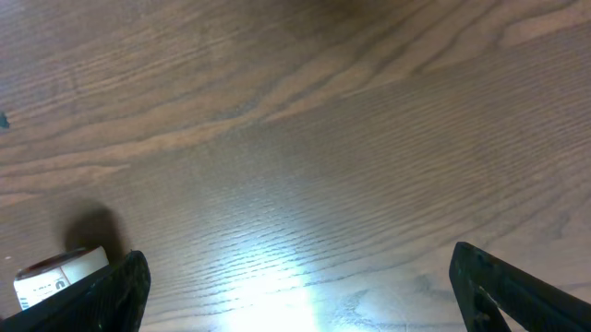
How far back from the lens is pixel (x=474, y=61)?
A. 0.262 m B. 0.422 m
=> A.
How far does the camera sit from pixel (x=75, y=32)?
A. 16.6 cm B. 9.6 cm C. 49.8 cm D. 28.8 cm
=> D.
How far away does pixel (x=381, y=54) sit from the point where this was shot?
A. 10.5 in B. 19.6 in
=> A.
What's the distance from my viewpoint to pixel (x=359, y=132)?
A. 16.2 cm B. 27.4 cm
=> B.
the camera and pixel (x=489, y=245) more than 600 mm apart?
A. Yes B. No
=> B.
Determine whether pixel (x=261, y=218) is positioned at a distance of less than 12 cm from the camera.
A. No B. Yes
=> A.
